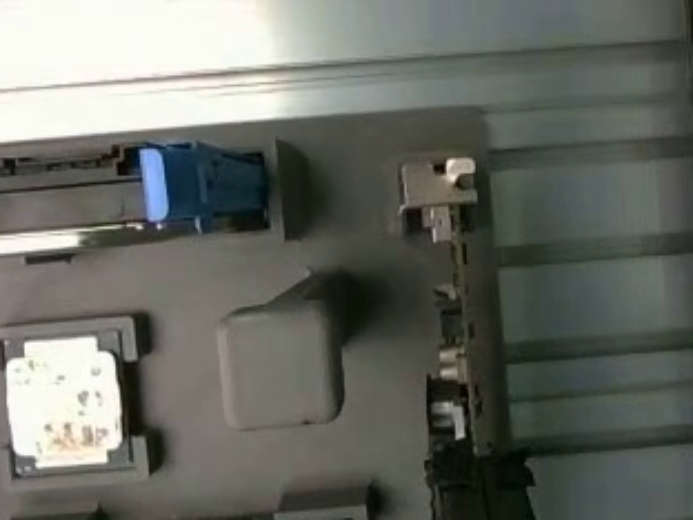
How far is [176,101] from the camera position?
36.2 cm

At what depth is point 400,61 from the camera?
1.156 feet

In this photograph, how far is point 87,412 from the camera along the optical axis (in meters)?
0.35

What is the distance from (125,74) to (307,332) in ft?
0.63

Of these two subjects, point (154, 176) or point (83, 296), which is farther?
point (83, 296)

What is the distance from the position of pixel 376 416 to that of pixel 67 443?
0.12 m

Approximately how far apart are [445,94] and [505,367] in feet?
0.37

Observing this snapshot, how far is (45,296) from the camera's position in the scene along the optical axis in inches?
14.35

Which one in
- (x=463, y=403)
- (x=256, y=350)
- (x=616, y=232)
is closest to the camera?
(x=256, y=350)

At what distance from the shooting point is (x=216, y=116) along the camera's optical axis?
0.36 m

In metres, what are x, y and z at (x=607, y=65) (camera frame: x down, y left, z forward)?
(-0.079, -0.106, 0.344)

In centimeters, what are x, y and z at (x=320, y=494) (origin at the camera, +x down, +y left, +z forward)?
(9.4, 1.0, 35.8)

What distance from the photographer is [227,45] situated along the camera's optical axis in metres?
0.36

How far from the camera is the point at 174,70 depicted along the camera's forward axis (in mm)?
361

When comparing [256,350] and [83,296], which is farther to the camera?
[83,296]

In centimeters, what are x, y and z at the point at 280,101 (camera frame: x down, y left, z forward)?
(-6.5, 2.6, 35.8)

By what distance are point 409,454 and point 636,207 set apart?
0.14 m

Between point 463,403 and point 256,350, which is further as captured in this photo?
point 463,403

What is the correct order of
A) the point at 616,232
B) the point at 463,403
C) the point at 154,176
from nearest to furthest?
the point at 154,176 → the point at 463,403 → the point at 616,232

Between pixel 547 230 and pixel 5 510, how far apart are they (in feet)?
0.81

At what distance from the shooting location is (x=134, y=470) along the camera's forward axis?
35.5 cm

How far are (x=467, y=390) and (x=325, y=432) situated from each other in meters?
0.09

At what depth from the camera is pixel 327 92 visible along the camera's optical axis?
356 mm
